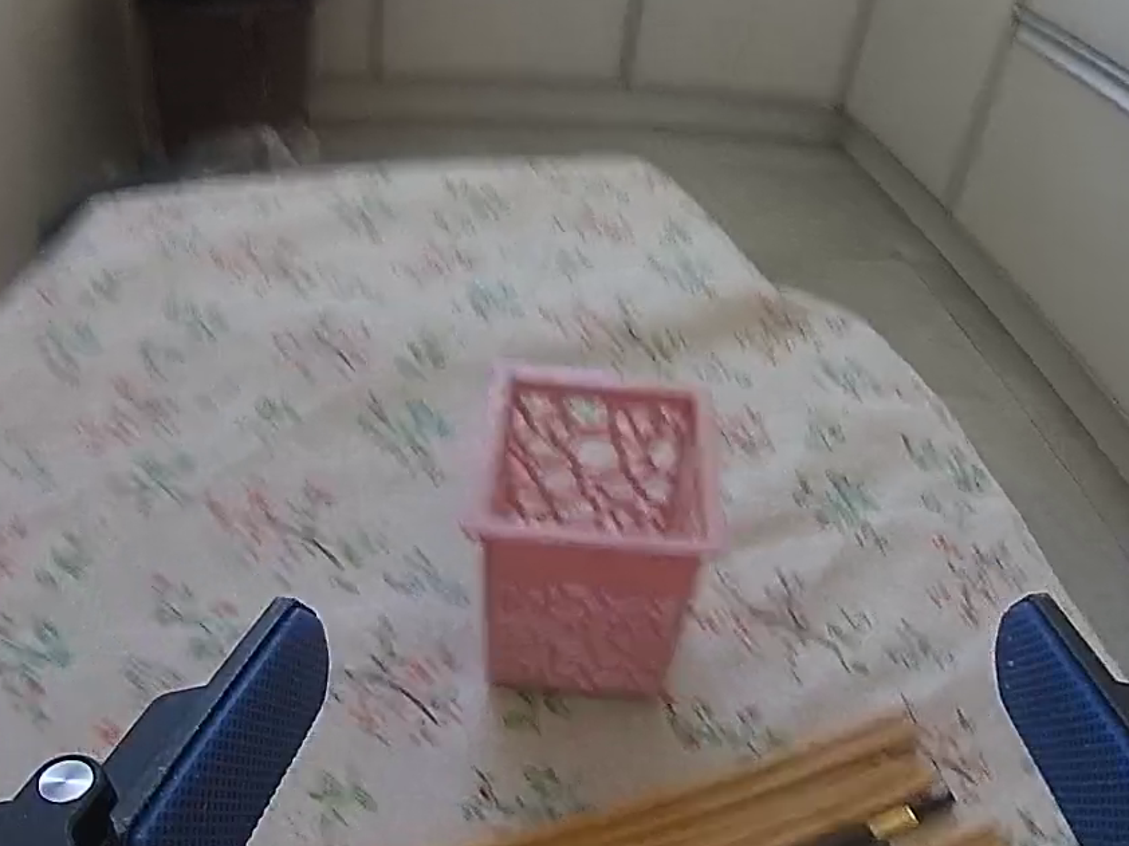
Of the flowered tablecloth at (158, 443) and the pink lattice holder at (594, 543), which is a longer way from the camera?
The flowered tablecloth
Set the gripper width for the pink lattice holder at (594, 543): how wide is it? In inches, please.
2.8 inches
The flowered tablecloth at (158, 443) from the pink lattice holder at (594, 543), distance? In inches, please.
9.5 inches
